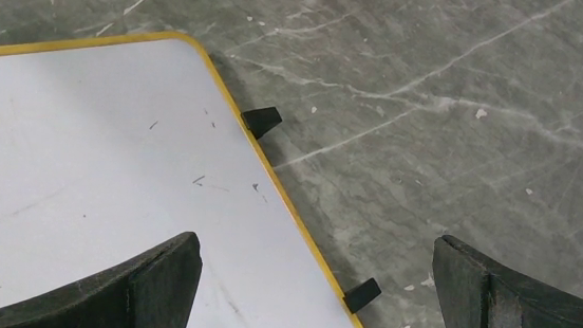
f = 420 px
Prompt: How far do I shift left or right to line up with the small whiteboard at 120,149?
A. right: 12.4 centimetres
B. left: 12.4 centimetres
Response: B. left: 12.4 centimetres

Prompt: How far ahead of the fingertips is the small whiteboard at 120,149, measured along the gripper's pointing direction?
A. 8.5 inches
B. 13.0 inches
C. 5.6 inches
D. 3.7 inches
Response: D. 3.7 inches

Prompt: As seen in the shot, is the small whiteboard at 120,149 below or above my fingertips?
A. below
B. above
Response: B. above

